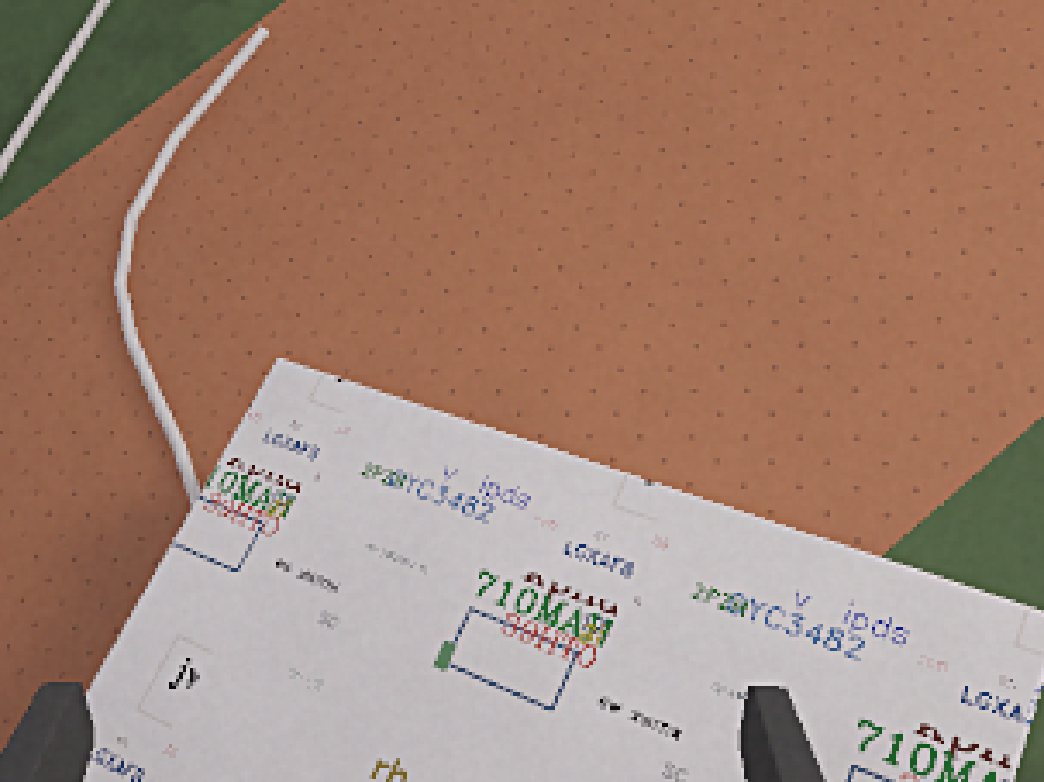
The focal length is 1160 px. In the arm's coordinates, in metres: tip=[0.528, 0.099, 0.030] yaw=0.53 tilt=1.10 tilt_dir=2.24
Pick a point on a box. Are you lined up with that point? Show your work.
Box: pixel (515, 749)
Going straight down, the gripper lands at: (502, 773)
Offset right in the image: about 0.002 m
Offset up in the image: about 0.003 m
Image right, in the arm's axes = (cos(yaw), sin(yaw)) = (cos(0.53), sin(0.53)) = (0.863, 0.506)
Image up, in the arm's axes = (-sin(yaw), cos(yaw)) = (-0.506, 0.863)
Move = offset right * image right + offset up * image up = 0.002 * (0.863, 0.506) + 0.003 * (-0.506, 0.863) = (0.000, 0.004) m
Goal = tip + move = (0.528, 0.099) + (0.000, 0.004) = (0.528, 0.103) m
Distance to move = sqrt(0.000^2 + 0.004^2) = 0.004 m
Lined up (within 0.02 m)? 0.004 < 0.02, so yes
